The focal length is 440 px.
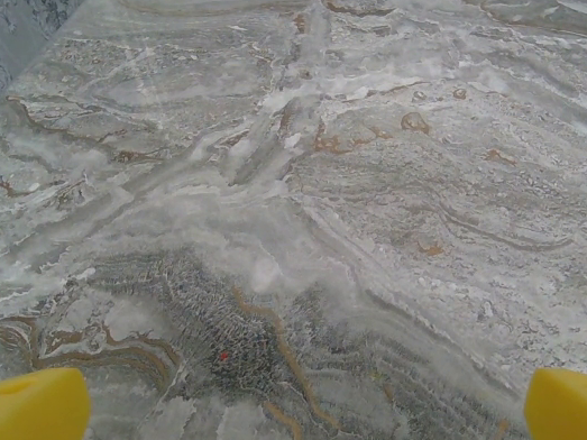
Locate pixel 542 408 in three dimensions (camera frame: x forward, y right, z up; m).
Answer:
(0.086, 0.050, -0.038)

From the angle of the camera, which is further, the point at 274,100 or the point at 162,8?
the point at 162,8

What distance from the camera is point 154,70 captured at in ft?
0.863

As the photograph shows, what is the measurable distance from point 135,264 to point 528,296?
0.152 m

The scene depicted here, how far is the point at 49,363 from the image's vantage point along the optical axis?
0.156 metres

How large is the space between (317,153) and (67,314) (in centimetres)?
12.7

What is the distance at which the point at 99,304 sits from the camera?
0.169m

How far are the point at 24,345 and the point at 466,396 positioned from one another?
157mm

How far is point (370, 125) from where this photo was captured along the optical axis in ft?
0.722

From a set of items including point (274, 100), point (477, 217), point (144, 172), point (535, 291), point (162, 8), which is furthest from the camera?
point (162, 8)

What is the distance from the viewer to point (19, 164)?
222mm

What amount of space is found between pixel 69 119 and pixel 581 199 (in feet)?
0.837

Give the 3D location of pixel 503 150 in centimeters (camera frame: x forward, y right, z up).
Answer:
(20.3, 9.8, 3.2)

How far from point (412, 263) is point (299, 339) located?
0.175ft

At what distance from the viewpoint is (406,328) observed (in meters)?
0.155

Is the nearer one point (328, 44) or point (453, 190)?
point (453, 190)

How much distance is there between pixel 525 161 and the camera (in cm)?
19.8

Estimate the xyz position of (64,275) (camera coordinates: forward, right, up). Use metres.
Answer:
(0.179, -0.093, -0.023)

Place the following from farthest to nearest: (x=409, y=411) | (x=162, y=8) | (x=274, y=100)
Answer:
(x=162, y=8)
(x=274, y=100)
(x=409, y=411)

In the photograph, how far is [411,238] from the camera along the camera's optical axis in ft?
0.582

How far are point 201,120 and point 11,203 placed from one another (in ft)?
0.322

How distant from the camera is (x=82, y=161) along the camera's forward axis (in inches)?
8.65

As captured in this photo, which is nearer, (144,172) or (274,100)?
(144,172)
